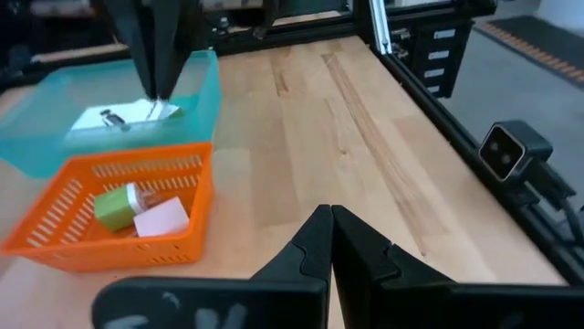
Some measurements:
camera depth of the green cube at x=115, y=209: 27.7 cm
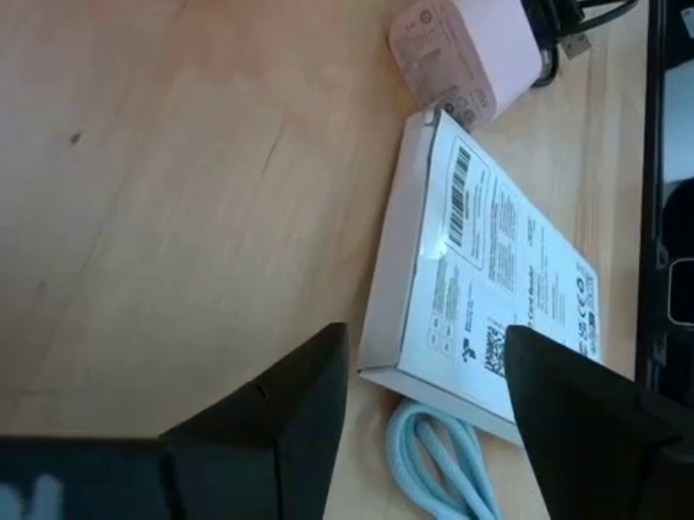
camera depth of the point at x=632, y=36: 33.0 cm
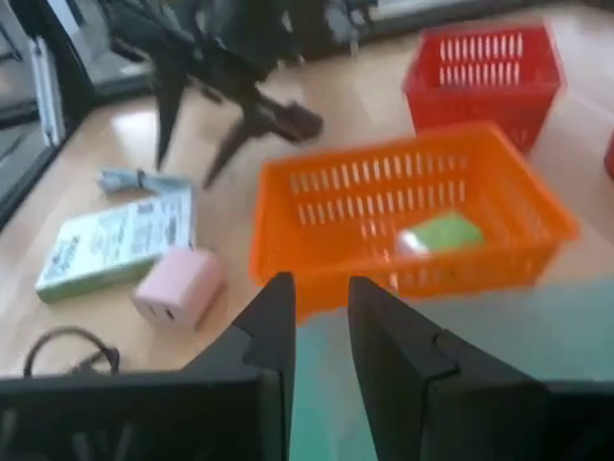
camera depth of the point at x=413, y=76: 35.9 cm
